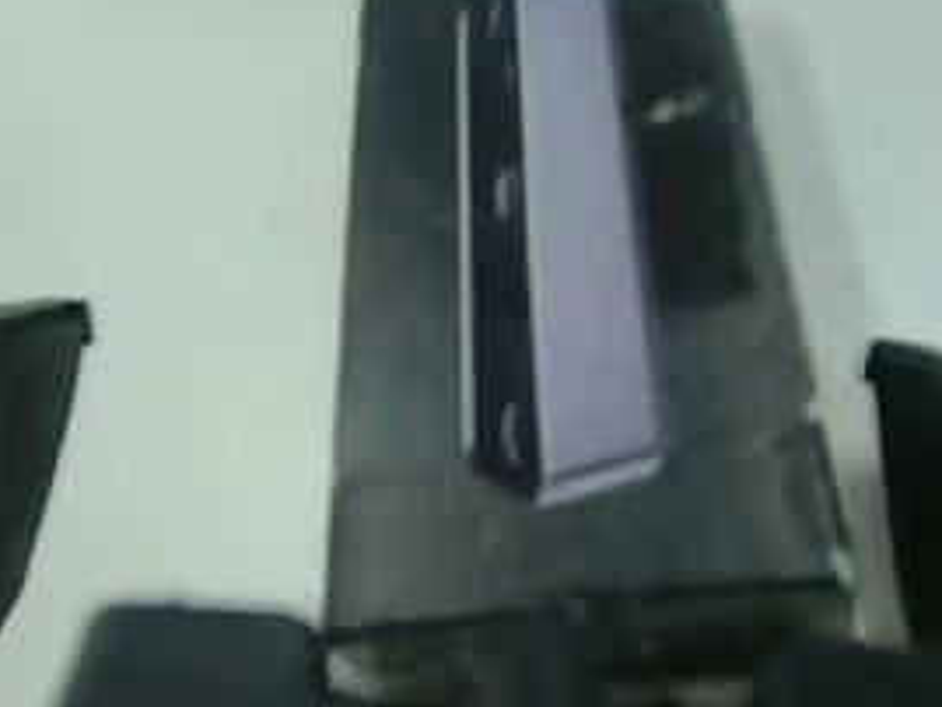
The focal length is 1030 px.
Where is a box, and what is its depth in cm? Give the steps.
Location: (579, 432)
Opposite edges: (339, 358), (785, 263)
Span in the image = sqrt((785 - 339)^2 + (358 - 263)^2) = 456 px
Actual span ≈ 5.4 cm
Depth = focal length * actual span / span in the image = 1030 * 5.4 / 456 = 12.2 cm
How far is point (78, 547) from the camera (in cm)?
15.7
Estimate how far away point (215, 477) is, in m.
0.156
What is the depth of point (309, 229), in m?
0.181
